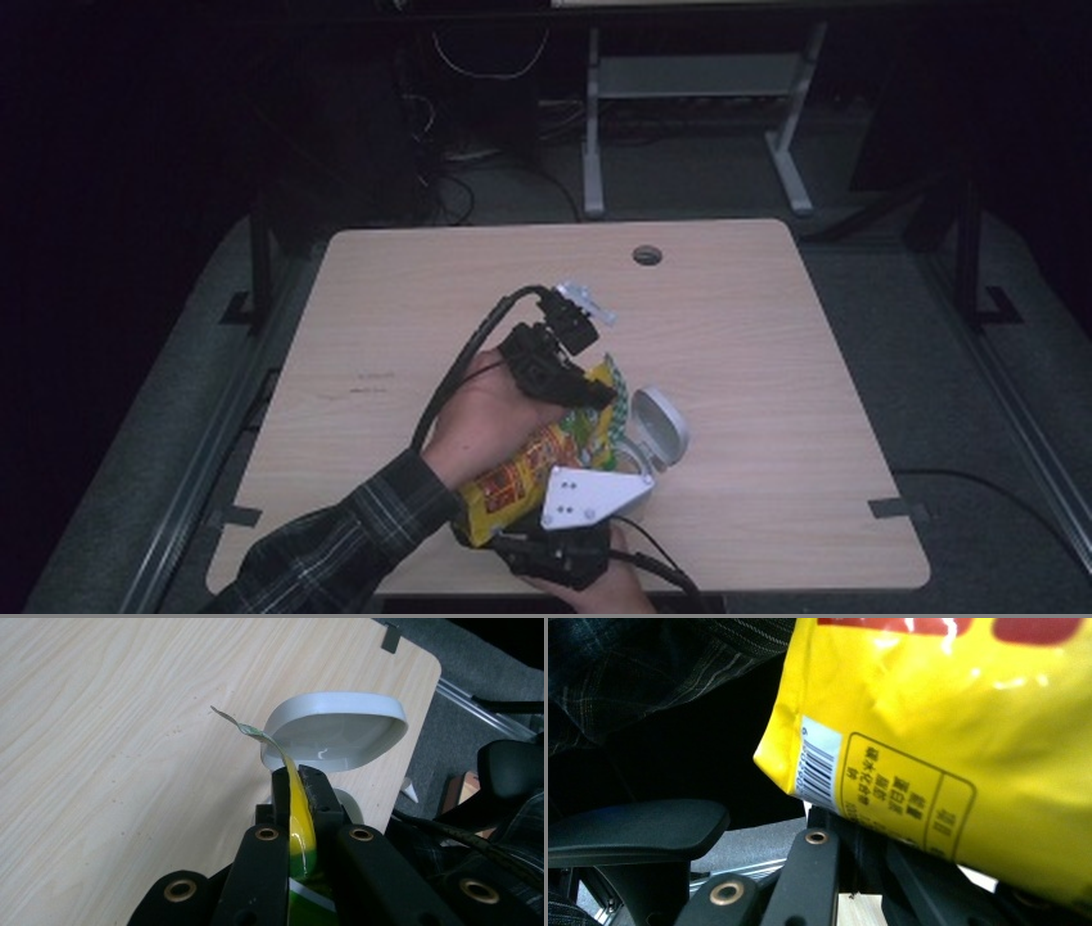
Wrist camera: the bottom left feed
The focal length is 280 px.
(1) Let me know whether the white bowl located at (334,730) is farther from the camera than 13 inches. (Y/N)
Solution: N
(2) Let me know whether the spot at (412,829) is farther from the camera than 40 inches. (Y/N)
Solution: N
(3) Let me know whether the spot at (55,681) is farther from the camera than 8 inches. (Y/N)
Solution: Y
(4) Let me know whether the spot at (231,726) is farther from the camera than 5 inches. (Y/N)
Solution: Y
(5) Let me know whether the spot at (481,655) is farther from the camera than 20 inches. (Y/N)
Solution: Y
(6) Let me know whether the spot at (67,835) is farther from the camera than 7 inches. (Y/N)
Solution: Y
